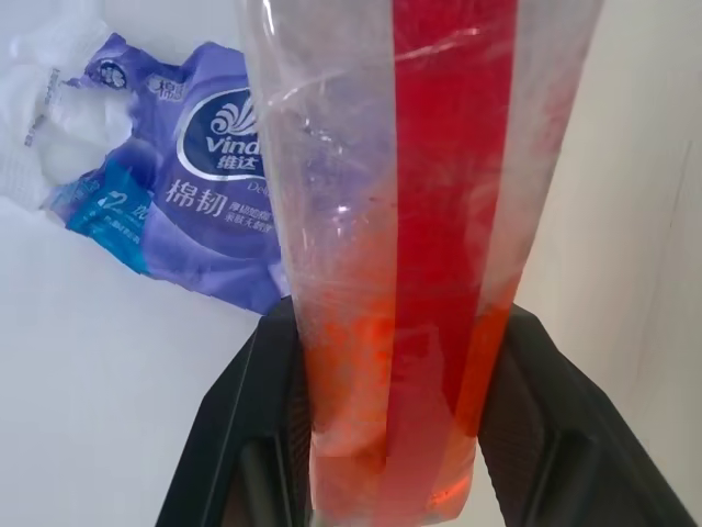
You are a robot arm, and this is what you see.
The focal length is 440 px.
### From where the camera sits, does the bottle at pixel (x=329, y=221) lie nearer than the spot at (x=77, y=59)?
yep

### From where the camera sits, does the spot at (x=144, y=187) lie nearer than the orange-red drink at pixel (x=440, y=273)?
nope

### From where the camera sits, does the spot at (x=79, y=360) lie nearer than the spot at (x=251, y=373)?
nope

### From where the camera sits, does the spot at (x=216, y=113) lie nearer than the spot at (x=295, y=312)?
nope

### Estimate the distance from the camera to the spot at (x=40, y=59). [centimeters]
40.2 centimetres, roughly.

